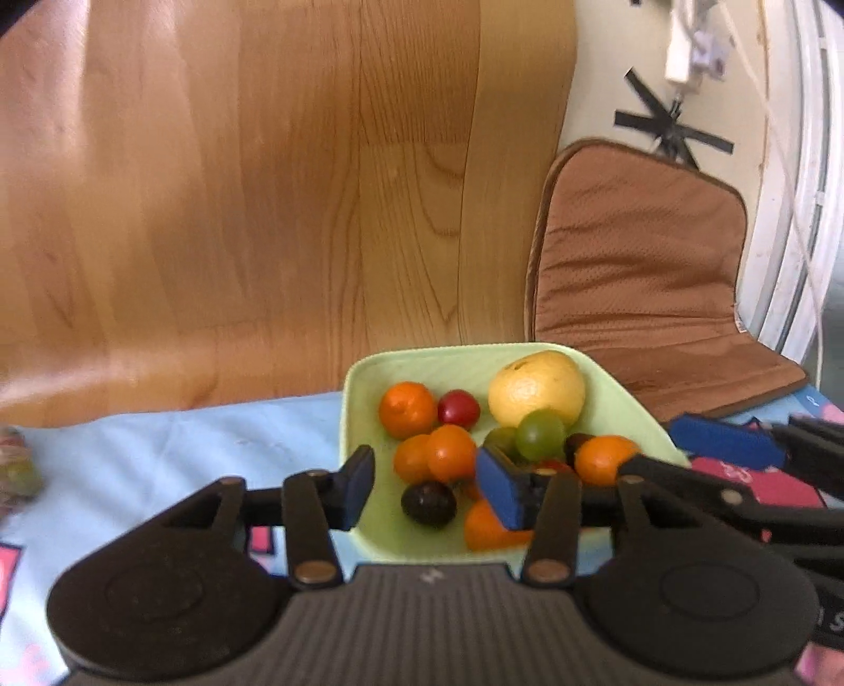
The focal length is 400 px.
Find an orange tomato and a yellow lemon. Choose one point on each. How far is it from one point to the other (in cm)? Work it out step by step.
Orange tomato: pixel (409, 406), depth ≈ 25.1 cm
Yellow lemon: pixel (546, 379), depth ≈ 23.2 cm
Difference across the image ≈ 8.6 cm
Depth difference = 25.1 - 23.2 = 1.9 cm
Distance = √(difference across the image² + depth difference²) = √(8.6² + 1.9²) = 8.8 cm
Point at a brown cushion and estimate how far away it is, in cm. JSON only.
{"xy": [640, 239], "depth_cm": 36.2}
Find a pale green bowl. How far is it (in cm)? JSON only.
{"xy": [625, 413], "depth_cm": 22.3}
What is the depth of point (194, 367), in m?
0.314
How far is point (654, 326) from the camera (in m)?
0.408
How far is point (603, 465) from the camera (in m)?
0.190
